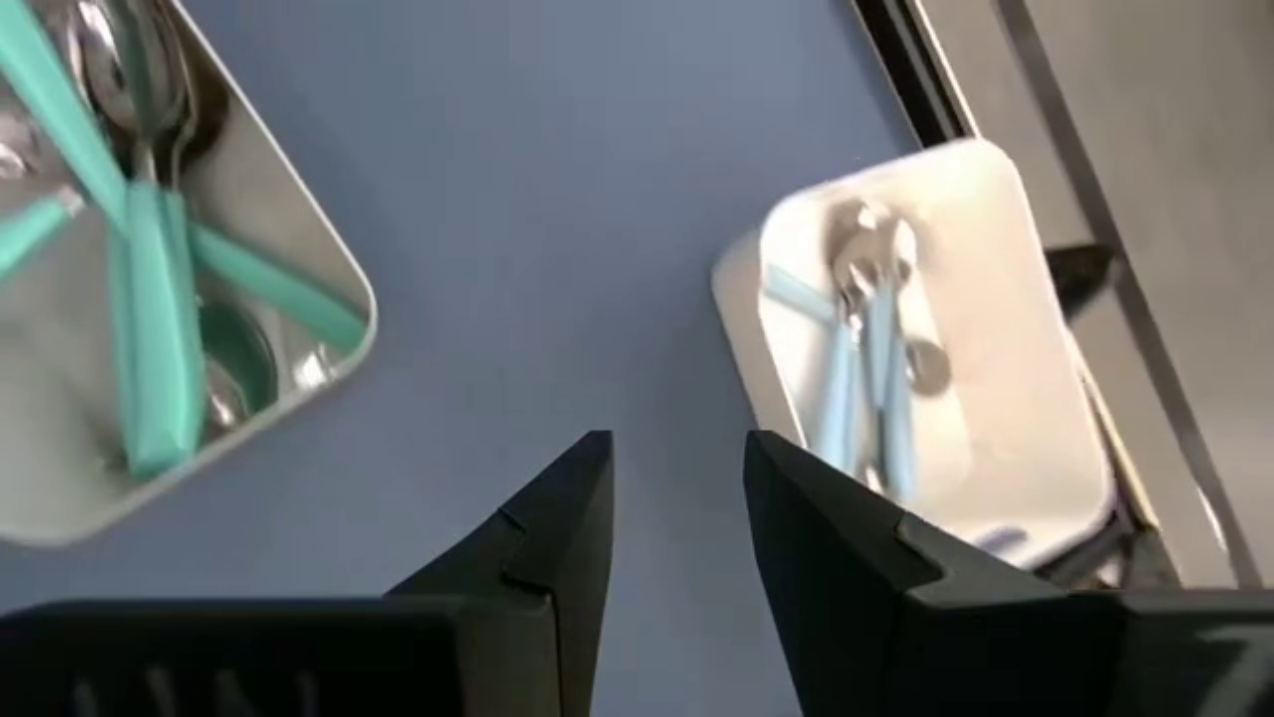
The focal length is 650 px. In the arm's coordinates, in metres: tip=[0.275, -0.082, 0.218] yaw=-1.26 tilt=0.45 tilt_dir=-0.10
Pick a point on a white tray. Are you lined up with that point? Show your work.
White tray: at (936, 341)
Spot straight below the gripper: (572, 417)
Gap right in the picture ≈ 0.212 m
Gap up in the picture ≈ 0.042 m
Picture right, in the arm's axes = (cos(yaw), sin(yaw)) = (cos(-1.26), sin(-1.26)) = (0.306, -0.952)
Picture up, in the arm's axes = (-sin(yaw), cos(yaw)) = (0.952, 0.306)
Move = gap right × picture right + gap up × picture up = 0.212 × (0.306, -0.952) + 0.042 × (0.952, 0.306) = (0.105, -0.189) m
Target = tip + move = (0.275, -0.082) + (0.105, -0.189) = (0.380, -0.271) m
Distance to move = √(0.105² + (-0.189)²) = 0.216 m
Lined up (within 0.02 m)? 0.216 ≥ 0.02, so no
